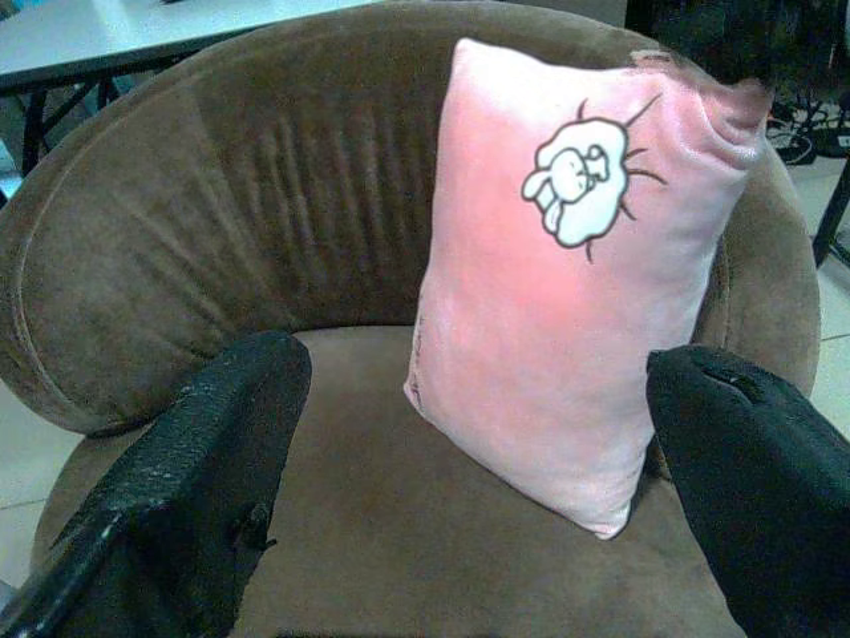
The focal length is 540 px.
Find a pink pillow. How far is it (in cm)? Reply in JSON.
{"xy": [589, 189], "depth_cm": 38.4}
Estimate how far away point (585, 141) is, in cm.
38.4
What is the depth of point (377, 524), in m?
0.512
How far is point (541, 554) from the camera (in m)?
0.483
